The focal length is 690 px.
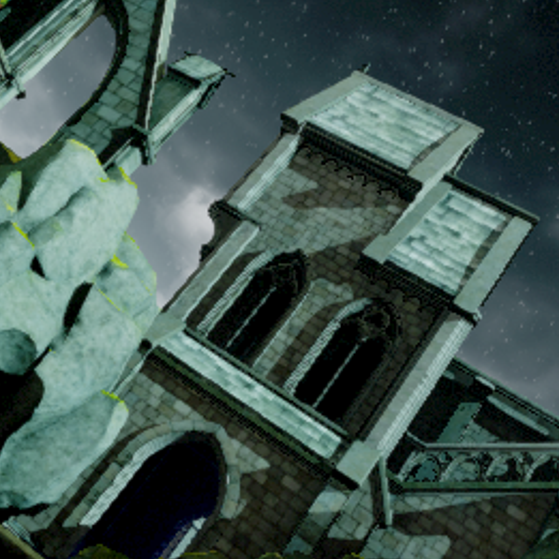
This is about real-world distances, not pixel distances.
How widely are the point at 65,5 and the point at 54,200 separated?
785cm

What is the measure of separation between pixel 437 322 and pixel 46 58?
13.8m

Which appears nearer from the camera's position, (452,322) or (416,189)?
(452,322)

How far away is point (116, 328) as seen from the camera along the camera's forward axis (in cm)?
1590

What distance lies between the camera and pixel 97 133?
57.7 ft

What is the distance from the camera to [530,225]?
25861mm

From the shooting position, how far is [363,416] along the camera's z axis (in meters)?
19.8

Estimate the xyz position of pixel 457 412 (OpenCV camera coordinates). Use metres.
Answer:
(5.65, 4.42, 23.15)

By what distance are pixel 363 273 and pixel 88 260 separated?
30.6 ft

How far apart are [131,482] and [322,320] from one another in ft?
32.4

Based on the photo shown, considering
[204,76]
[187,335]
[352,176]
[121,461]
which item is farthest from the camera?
[352,176]

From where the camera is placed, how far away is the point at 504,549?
18.9 m

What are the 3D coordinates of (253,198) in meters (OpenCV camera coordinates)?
(-1.00, -2.67, 23.28)

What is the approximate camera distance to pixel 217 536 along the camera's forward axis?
56.3 ft

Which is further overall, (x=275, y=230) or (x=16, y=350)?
(x=275, y=230)

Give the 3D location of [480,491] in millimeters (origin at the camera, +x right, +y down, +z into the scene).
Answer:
(5432, 5925, 19538)

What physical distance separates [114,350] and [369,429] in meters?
7.68

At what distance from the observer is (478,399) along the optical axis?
2341cm

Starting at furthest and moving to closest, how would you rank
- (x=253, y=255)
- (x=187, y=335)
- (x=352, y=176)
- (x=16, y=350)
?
(x=352, y=176) → (x=253, y=255) → (x=187, y=335) → (x=16, y=350)

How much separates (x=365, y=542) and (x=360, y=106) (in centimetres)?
1626

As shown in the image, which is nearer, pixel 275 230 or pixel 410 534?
pixel 410 534

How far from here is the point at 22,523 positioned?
55.9ft

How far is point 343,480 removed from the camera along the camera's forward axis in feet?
58.2
